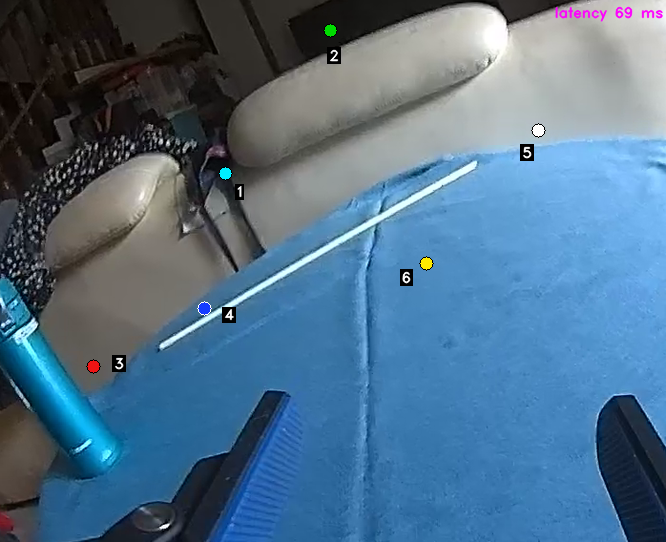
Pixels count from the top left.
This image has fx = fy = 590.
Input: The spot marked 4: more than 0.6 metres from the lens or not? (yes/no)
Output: yes
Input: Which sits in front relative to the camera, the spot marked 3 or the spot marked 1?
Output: the spot marked 1
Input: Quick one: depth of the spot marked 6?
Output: about 0.658 metres
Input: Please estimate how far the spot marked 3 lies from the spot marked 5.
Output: about 1.079 metres
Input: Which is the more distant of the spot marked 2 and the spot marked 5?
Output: the spot marked 2
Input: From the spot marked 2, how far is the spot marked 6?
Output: about 4.391 metres
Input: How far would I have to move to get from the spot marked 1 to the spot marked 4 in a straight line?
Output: about 0.288 metres
